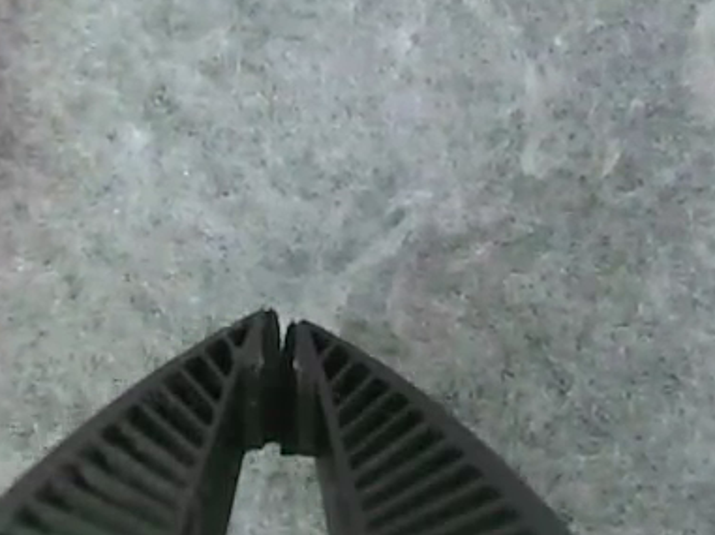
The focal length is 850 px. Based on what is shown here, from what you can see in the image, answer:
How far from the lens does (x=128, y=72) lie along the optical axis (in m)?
0.17

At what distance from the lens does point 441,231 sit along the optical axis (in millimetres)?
174

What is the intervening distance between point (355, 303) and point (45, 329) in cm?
5.9

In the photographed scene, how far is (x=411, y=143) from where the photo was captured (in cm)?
17.6

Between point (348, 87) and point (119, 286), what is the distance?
0.202ft

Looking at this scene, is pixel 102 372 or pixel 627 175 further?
pixel 627 175

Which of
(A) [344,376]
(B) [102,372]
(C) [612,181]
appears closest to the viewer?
(A) [344,376]

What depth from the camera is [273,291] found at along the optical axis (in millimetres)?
168

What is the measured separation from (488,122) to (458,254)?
2.9 centimetres

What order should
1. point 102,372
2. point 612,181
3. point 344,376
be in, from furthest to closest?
point 612,181, point 102,372, point 344,376

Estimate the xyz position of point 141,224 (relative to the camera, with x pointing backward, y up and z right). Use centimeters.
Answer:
(-16.6, 0.8, -4.2)

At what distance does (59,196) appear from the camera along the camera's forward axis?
6.45 inches

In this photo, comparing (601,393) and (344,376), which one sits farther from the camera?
(601,393)

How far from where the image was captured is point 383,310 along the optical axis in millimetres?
170

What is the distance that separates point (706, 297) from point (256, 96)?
0.10 meters

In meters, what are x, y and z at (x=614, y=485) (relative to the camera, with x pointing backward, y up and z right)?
(-0.174, -0.042, 0.050)

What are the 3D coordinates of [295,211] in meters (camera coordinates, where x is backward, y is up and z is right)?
(-0.170, 0.011, -0.012)

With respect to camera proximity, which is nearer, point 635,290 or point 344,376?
point 344,376

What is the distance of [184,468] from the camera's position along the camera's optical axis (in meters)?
0.10

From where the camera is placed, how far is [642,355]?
17.8 centimetres

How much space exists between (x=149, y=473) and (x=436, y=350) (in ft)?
0.28

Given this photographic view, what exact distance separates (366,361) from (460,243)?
60 millimetres

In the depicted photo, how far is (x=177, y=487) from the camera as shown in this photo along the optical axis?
0.09 meters
